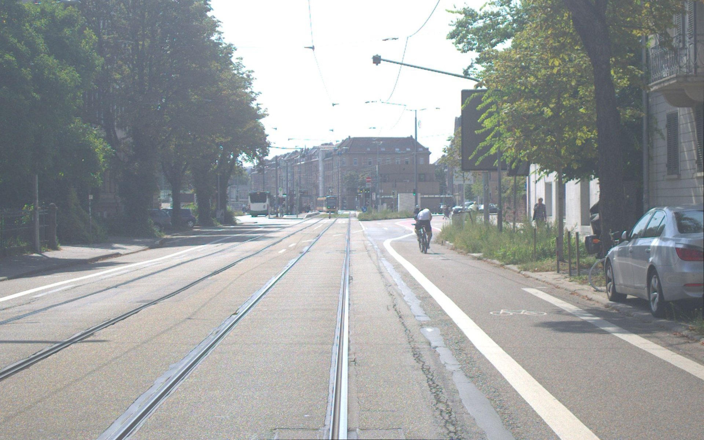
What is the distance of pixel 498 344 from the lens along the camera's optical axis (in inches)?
543

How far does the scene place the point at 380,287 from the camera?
75.2 ft

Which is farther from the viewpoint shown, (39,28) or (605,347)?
(39,28)

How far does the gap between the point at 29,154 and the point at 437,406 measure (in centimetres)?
2921

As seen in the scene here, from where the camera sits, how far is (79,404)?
9555 millimetres

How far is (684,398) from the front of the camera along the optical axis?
10128 mm

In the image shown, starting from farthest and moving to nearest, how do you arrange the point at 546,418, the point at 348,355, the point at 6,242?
the point at 6,242 → the point at 348,355 → the point at 546,418

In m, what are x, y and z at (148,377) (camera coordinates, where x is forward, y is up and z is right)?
(11.28, -1.44, -1.80)

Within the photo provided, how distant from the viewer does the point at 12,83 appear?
36393mm

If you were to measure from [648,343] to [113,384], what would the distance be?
20.3ft

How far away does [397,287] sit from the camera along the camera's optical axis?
22.8 meters

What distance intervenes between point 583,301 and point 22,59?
21761 mm

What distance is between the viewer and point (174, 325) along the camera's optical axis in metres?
15.9

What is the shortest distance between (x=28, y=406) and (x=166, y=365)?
261 centimetres

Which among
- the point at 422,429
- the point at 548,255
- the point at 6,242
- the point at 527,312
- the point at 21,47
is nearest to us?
the point at 422,429

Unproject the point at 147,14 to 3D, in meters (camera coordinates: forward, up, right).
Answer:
(62.59, 9.96, -10.07)

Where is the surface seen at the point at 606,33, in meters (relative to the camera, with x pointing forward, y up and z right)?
(21.48, 3.10, 4.39)

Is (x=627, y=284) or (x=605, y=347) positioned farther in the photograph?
(x=627, y=284)

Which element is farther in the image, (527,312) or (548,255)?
(548,255)

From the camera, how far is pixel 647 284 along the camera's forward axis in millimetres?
17612

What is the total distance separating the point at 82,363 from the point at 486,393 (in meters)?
4.18

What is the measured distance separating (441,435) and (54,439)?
2.56m

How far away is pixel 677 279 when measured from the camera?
1585cm
